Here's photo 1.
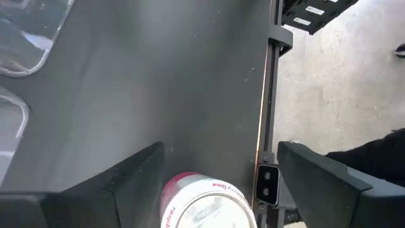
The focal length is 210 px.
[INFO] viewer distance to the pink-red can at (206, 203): 127 millimetres
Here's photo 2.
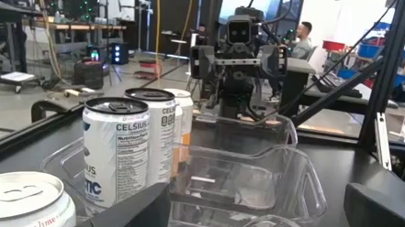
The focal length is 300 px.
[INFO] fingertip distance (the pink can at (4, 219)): 141 millimetres
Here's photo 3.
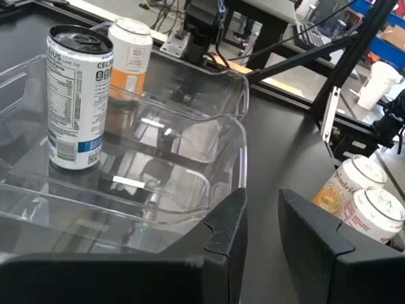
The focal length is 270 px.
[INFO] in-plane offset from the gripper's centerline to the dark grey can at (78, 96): left: 167 millimetres; up: 19 millimetres
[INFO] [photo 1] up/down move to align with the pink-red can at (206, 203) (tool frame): down: 39 millimetres
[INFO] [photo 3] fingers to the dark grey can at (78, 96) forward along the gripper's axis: 169 millimetres
